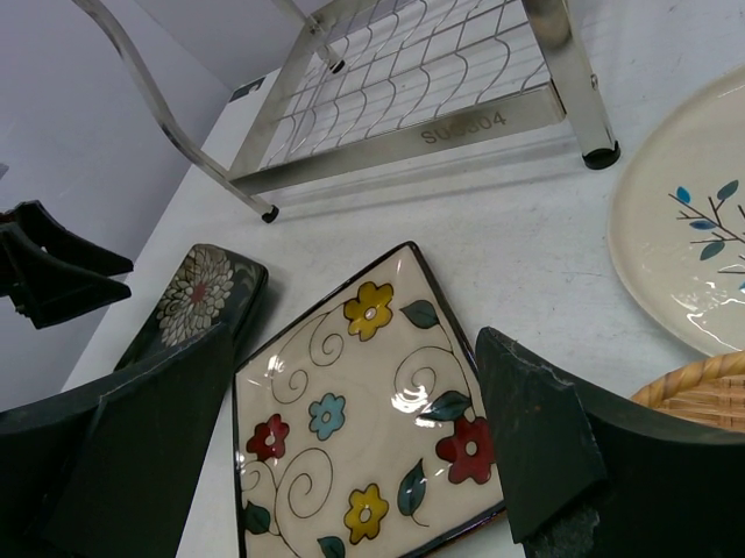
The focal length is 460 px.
How far apart are the fingertips and the cream floral square plate at pixel 366,453?
My estimate: 7.2 in.
